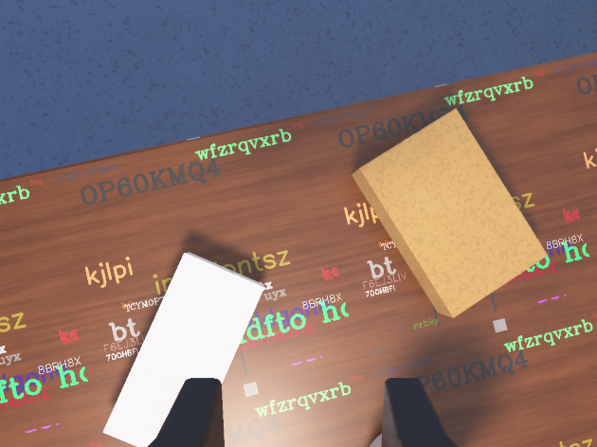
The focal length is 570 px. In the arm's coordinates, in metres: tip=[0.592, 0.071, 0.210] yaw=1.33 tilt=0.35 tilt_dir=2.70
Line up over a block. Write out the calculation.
Block: at (184, 345)
Spot straight below the gripper: (279, 322)
Offset right in the picture ≈ -0.053 m
Offset up in the picture ≈ -0.009 m
Picture right, in the arm's axes = (cos(yaw), sin(yaw)) = (cos(1.33), sin(1.33)) = (0.238, 0.971)
Picture up, in the arm's axes = (-sin(yaw), cos(yaw)) = (-0.971, 0.238)
Move = offset right × picture right + offset up × picture up = -0.053 × (0.238, 0.971) + (-0.009) × (-0.971, 0.238) = (-0.004, -0.054) m
New position = tip + move = (0.592, 0.071) + (-0.004, -0.054) = (0.588, 0.017) m
Length of the move = √((-0.004)² + (-0.054)²) = 0.054 m
Lined up before the move (within 0.02 m)? 0.054 ≥ 0.02, so no
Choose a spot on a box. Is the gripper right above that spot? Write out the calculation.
Box: at (449, 214)
Spot straight below the gripper: (279, 322)
Offset right in the picture ≈ 0.096 m
Offset up in the picture ≈ 0.064 m
Picture right, in the arm's axes = (cos(yaw), sin(yaw)) = (cos(1.33), sin(1.33)) = (0.238, 0.971)
Picture up, in the arm's axes = (-sin(yaw), cos(yaw)) = (-0.971, 0.238)
Move = offset right × picture right + offset up × picture up = 0.096 × (0.238, 0.971) + 0.064 × (-0.971, 0.238) = (-0.039, 0.108) m
New position = tip + move = (0.592, 0.071) + (-0.039, 0.108) = (0.553, 0.179) m
Length of the move = √((-0.039)² + 0.108²) = 0.115 m
Lined up (within 0.02 m)? 0.115 ≥ 0.02, so no
